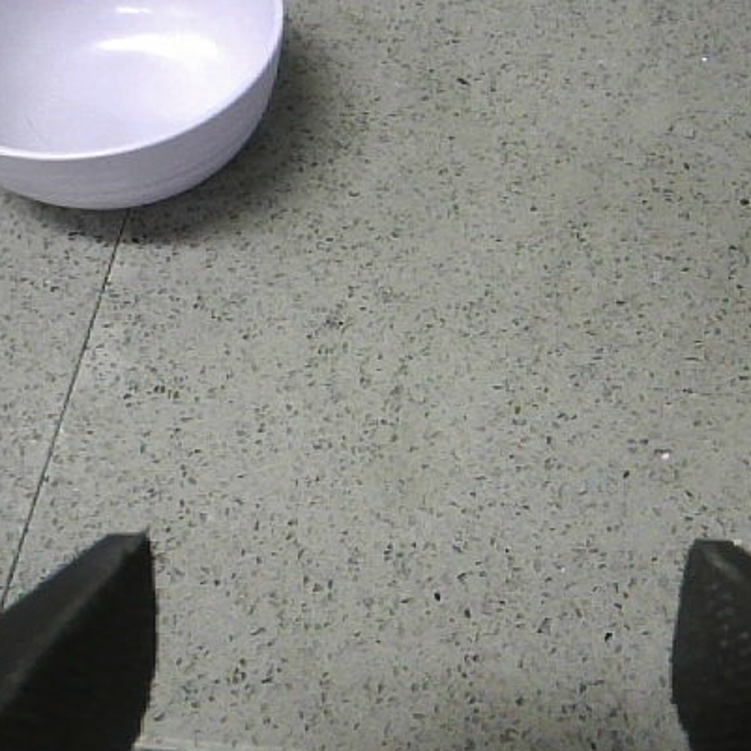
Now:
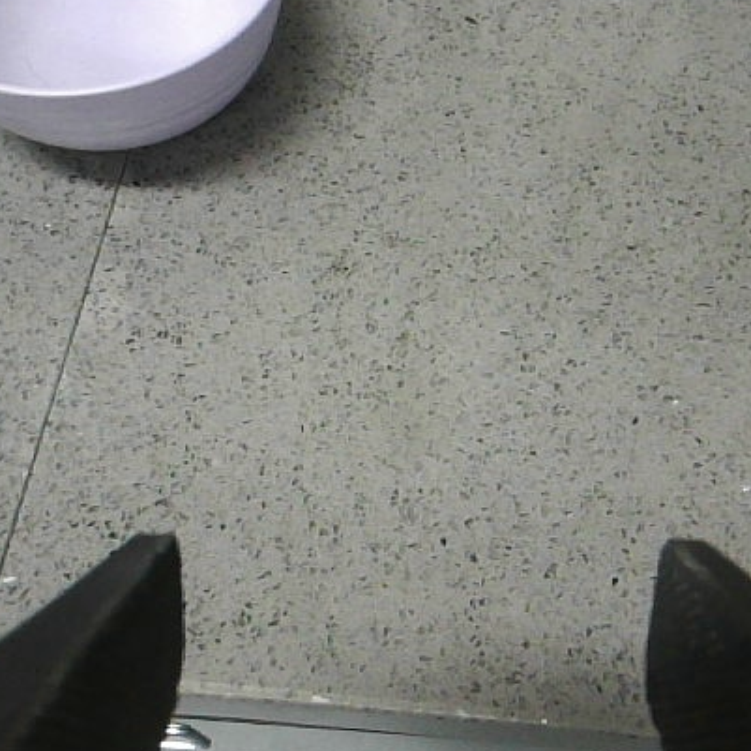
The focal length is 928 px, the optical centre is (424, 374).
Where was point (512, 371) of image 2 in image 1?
[504, 425]
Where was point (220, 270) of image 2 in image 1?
[216, 325]
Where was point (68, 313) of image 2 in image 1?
[66, 369]
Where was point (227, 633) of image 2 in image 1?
[221, 691]
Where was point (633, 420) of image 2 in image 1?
[624, 474]
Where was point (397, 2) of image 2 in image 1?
[391, 64]
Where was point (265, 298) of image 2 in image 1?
[260, 353]
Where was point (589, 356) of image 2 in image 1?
[580, 410]
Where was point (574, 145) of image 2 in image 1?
[563, 202]
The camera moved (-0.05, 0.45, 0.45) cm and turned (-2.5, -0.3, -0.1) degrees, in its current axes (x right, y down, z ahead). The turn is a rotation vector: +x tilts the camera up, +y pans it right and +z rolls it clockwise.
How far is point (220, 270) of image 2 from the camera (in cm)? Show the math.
Same point in image 1: (216, 325)
Lens distortion: small
Corrected for the turn = (216, 325) rotated by (2.5, 0.3, 0.1) degrees = (221, 284)
Disparity in y = 284 - 270 = 14 px
Pixels from centre = 284 - 374 = -90 px
Depth = (focal length * move down - pixels from centre * move ahead) / disparity = (928 * 0.45 - (-90) * 0.45) / 14 = (417.6 - (-40.5)) / 14 = 458.1 / 14 = 32.7 cm
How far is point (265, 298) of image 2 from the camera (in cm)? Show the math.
Same point in image 1: (260, 353)
Lens distortion: small
Corrected for the turn = (260, 353) rotated by (2.5, 0.3, 0.1) degrees = (265, 312)
Disparity in y = 312 - 298 = 14 px
Pixels from centre = 312 - 374 = -62 px
Depth = (focal length * move down - pixels from centre * move ahead) / disparity = (928 * 0.45 - (-62) * 0.45) / 14 = (417.6 - (-27.9)) / 14 = 445.5 / 14 = 31.8 cm
